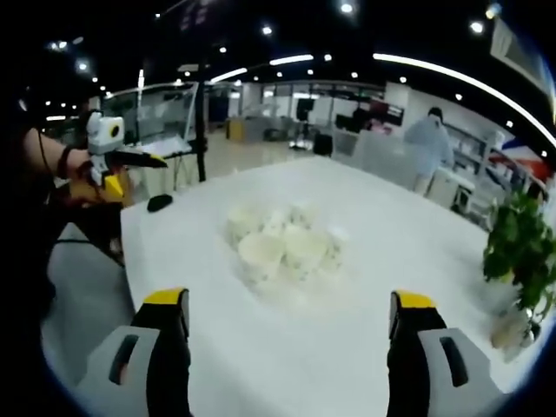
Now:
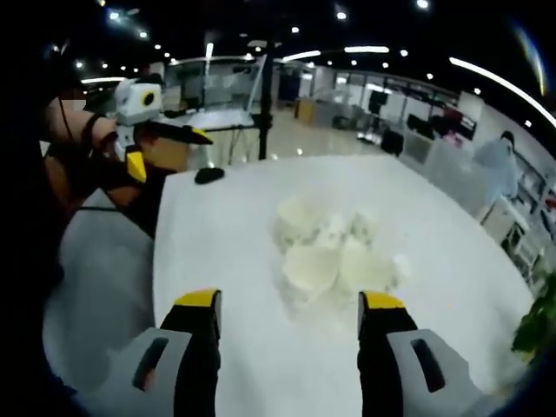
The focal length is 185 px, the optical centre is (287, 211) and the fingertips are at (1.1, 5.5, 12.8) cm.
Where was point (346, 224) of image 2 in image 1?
[285, 215]
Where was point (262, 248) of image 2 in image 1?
[219, 251]
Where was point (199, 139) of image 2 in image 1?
[157, 164]
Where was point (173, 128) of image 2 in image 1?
[135, 155]
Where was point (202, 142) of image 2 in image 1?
[159, 166]
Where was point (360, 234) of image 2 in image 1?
[299, 220]
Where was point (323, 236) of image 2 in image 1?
[267, 228]
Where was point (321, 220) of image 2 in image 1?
[263, 217]
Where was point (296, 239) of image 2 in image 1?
[245, 235]
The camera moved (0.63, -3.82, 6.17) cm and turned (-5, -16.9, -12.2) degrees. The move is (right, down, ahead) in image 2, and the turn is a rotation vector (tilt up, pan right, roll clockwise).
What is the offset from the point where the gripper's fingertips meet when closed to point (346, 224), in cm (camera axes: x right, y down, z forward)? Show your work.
In image 1: (285, 215)
Lens distortion: small
Without the rotation = (285, 215) rotated by (5, 16.9, 12.2) degrees = (342, 204)
Disparity in y = 204 − 224 = -20 px
Pixels from centre = 204 − 211 = -7 px
Depth = (focal length × move down − pixels from centre × move ahead) ÷ disparity = (185 × (-3.82) − (-7) × 6.17) ÷ (-20) = (-706.7 − (-43.19)) ÷ (-20) = -663.51 ÷ (-20) = 33.2 cm
Right of the camera ≈ 11.0 cm
Down from the camera ≈ 2.4 cm
Offset = (right, down, depth) − fingertips = (11.0, 2.4, 33.2) − (1.1, 5.5, 12.8) = (9.9, -3.1, 20.4) cm
Between the fingers? no
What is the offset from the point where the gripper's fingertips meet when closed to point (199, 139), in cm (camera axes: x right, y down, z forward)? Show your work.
In image 1: (157, 164)
Lens distortion: too large to triangulate
Estimated depth ≈ 23.8 cm
Right of the camera ≈ -13.1 cm
Down from the camera ≈ -10.7 cm
Offset = (right, down, depth) − fingertips = (-13.1, -10.7, 23.8) − (1.1, 5.5, 12.8) = (-14.2, -16.2, 11.0) cm
Between the fingers? no
